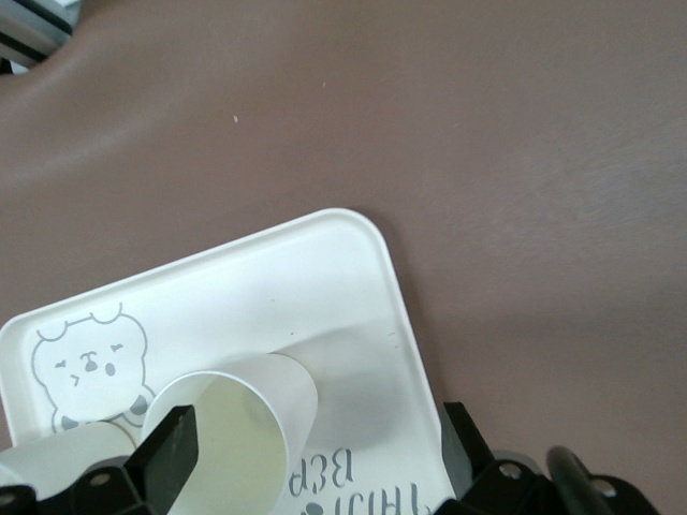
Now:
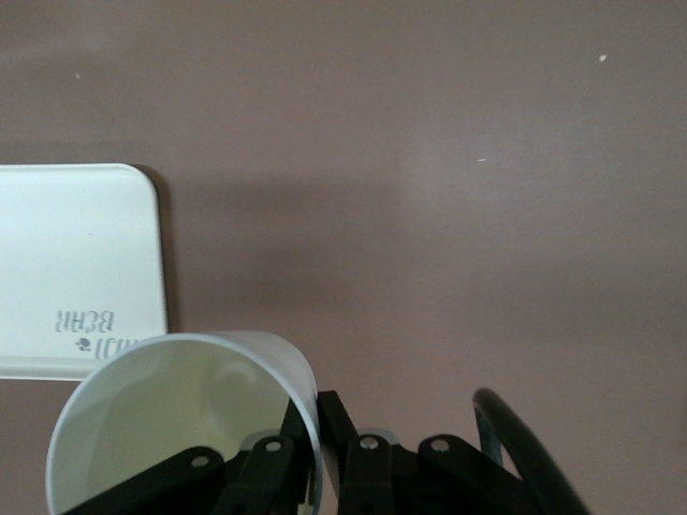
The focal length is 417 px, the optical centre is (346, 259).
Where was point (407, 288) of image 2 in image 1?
out of view
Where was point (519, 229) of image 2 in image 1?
out of view
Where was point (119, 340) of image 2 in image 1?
[369, 494]
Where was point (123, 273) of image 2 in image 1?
[355, 380]
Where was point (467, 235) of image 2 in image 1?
out of view
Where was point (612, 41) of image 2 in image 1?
out of view
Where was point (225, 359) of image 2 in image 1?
out of view
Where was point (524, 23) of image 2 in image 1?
out of view
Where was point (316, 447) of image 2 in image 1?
on the gripper
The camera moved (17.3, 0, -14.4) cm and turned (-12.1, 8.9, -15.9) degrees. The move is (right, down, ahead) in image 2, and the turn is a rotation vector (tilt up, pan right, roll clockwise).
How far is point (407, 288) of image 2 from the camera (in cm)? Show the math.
Same point in image 1: out of view, so can't triangulate
Estimated depth ≈ 39.5 cm
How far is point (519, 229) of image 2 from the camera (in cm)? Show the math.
Same point in image 1: out of view, so can't triangulate
Estimated depth ≈ 37.8 cm
